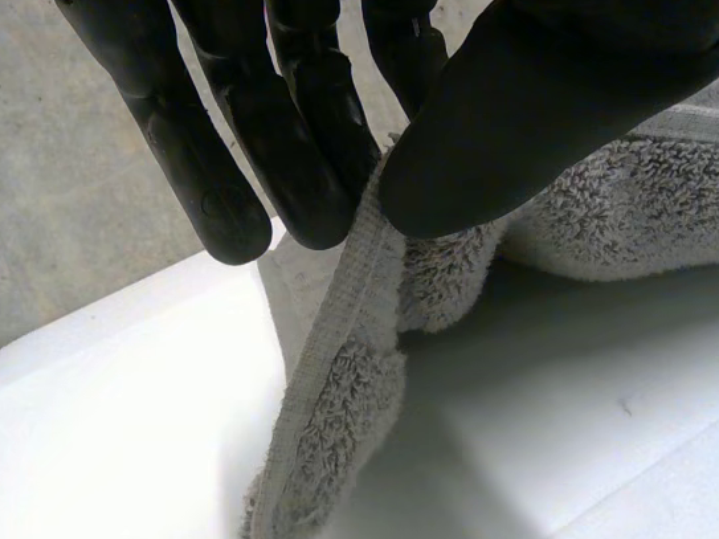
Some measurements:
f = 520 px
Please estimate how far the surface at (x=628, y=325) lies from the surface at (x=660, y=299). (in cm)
Somewhere around 2.0 cm.
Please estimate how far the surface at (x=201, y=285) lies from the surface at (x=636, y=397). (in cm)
Somewhere around 41.0 cm.
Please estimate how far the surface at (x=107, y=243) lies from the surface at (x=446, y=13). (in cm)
Somewhere around 49.5 cm.
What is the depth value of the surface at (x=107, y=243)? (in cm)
I'd say 59.9 cm.
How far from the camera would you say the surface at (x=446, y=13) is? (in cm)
It's roughly 64.2 cm from the lens.
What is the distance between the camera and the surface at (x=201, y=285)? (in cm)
About 50.4 cm.
